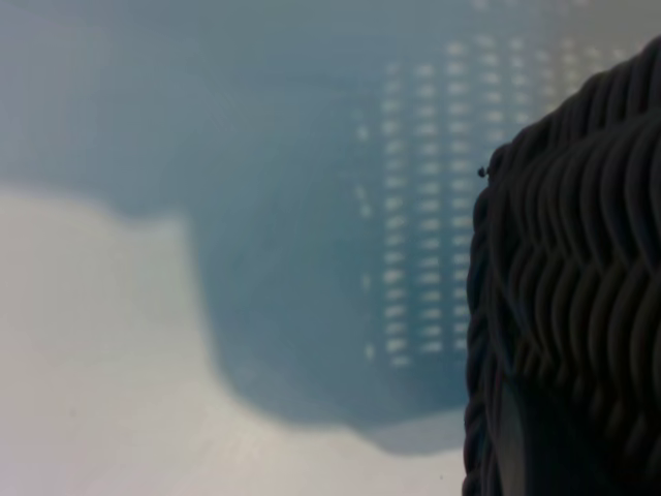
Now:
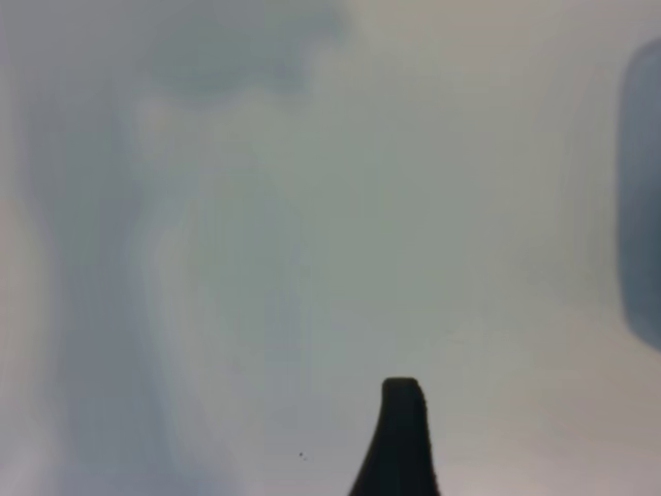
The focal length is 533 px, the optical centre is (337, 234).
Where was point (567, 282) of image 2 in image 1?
[245, 379]
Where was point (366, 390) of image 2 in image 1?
out of view
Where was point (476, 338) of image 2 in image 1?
out of view
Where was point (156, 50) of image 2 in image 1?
out of view
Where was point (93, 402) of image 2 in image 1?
out of view
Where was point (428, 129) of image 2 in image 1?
out of view
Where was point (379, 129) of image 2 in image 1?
out of view
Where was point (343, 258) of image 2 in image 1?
out of view
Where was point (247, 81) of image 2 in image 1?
out of view
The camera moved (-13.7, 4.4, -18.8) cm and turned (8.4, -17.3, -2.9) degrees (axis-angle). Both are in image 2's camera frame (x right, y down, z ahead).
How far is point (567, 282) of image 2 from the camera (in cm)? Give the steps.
Match in image 1: (245, 379)
Lens distortion: small
With the camera's turn undone = (245, 379) rotated by (-8.4, 17.3, 2.9) degrees = (397, 465)
Shift in y = 465 - 282 = 183 px
Pixels from centre = 465 - 234 = 231 px
Depth = (focal length * move down - pixels from centre * move ahead) / shift = (533 * 4.4 - 231 * (-18.8)) / 183 = (2345.2 - (-4342.8)) / 183 = 6688 / 183 = 36.5 cm
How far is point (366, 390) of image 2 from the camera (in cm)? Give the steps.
Match in image 1: out of view, so can't triangulate
Depth by eye: about 36.3 cm
